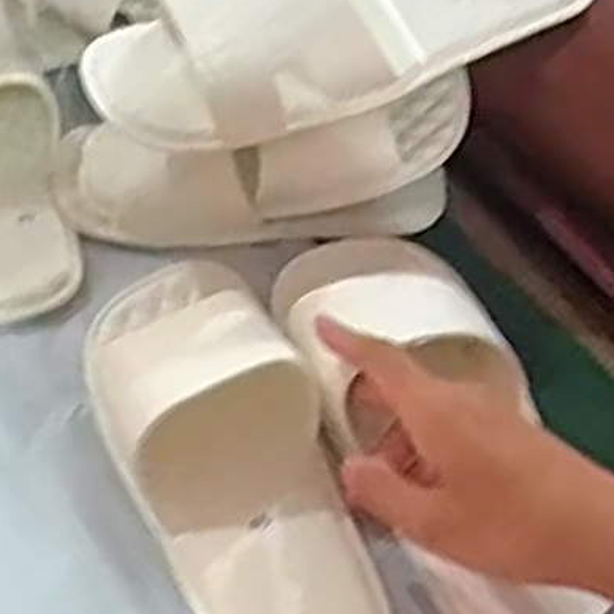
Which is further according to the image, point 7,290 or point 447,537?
point 7,290

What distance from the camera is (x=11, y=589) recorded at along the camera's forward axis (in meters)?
0.505

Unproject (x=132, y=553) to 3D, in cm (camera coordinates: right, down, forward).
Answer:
(-8.4, 11.9, 51.6)

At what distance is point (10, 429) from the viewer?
1.839ft

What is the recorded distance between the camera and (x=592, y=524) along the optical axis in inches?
16.71

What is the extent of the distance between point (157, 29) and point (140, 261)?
0.129 metres

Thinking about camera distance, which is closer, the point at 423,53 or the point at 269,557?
the point at 269,557

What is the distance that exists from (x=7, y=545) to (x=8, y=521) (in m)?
0.013

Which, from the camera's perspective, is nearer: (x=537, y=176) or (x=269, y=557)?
(x=269, y=557)

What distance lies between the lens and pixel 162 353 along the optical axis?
1.853 feet

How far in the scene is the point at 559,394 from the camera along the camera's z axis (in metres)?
0.625

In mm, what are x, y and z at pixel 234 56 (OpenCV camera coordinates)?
(-38, -130, 576)

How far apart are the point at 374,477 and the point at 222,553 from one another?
0.272 ft

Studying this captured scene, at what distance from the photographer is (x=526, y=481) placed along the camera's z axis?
0.437 metres

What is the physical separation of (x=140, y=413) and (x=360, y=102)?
19.8 cm

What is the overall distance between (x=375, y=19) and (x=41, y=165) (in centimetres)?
21.9

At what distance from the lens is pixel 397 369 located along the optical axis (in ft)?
1.552

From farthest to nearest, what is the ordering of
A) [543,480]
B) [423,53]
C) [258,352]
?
[423,53], [258,352], [543,480]

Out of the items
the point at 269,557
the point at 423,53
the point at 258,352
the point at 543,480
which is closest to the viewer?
the point at 543,480

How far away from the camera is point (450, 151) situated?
61.3cm

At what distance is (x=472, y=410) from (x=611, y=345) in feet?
0.587

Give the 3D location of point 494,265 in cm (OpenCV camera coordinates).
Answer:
(11.0, -2.4, 64.8)

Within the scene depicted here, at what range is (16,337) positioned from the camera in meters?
0.596
